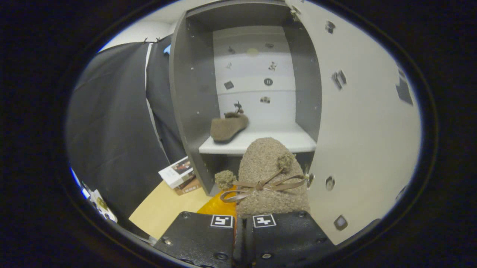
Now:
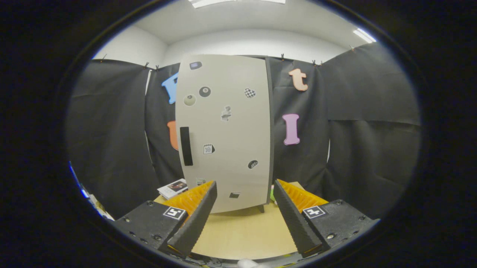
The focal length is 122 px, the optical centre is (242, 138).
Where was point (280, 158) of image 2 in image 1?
hidden
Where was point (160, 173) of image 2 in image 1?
[169, 148]
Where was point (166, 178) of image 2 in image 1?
[176, 153]
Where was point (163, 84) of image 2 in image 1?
[165, 51]
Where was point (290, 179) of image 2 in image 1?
hidden
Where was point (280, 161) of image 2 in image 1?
hidden
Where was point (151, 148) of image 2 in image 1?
[156, 121]
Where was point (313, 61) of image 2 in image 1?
out of view
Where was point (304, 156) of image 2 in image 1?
hidden
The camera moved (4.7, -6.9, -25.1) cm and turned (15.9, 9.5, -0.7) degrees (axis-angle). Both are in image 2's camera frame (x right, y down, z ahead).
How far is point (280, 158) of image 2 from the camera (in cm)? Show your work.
Same point in image 1: hidden, so can't triangulate
Depth ≈ 108.0 cm
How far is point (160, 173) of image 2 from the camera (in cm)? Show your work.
Same point in image 1: (169, 148)
Lens distortion: too large to triangulate
Depth ≈ 106.3 cm
